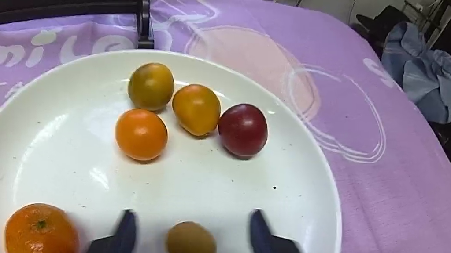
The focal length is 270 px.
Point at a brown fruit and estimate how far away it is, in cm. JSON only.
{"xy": [190, 244], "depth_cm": 14.4}
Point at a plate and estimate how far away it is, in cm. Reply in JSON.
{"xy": [20, 142], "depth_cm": 17.4}
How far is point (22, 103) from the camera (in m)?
0.178
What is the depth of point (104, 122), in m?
0.208
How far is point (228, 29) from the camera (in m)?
0.331
